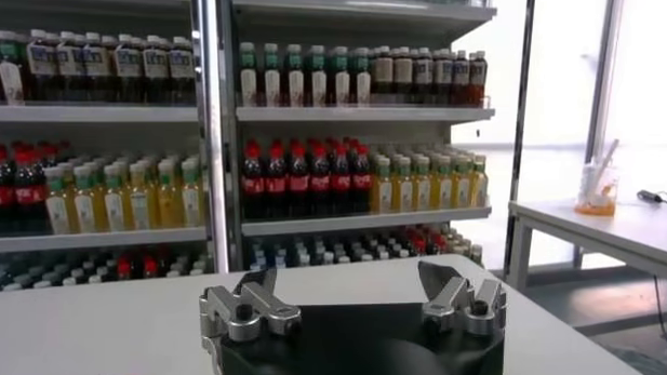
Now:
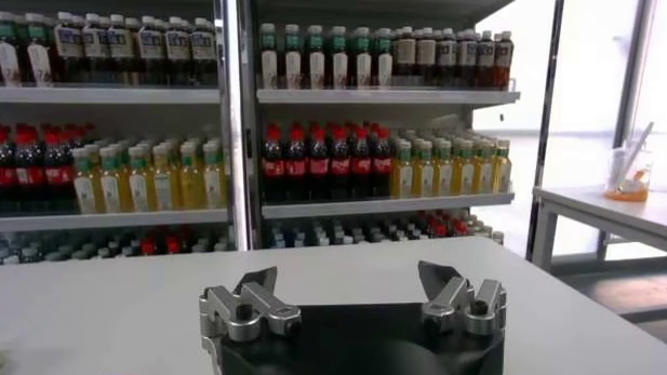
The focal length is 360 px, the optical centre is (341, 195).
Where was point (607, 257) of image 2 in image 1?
[582, 267]
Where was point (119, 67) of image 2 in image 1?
[95, 85]
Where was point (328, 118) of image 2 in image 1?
[308, 135]
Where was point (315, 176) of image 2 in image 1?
[295, 193]
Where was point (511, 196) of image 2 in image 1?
[488, 210]
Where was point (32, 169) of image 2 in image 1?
[2, 189]
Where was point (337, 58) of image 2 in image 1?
[317, 77]
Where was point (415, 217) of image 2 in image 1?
[396, 232]
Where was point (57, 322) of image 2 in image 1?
[20, 357]
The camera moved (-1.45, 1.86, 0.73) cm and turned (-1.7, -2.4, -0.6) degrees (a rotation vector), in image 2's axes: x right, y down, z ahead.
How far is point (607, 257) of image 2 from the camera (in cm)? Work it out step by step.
In image 1: (582, 267)
Lens distortion: small
With the camera's turn undone = (582, 267) rotated by (1.7, 2.4, 0.6) degrees = (602, 261)
Parallax in x = 602 - 607 = -5 px, too small to triangulate
Depth by eye ≈ 221.8 cm
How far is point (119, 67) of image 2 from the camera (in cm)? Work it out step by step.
In image 1: (95, 85)
Lens distortion: small
With the camera's turn undone = (95, 85) rotated by (1.7, 2.4, 0.6) degrees = (116, 74)
Parallax in y = 74 - 67 = 7 px, too small to triangulate
Depth by eye ≈ 102.6 cm
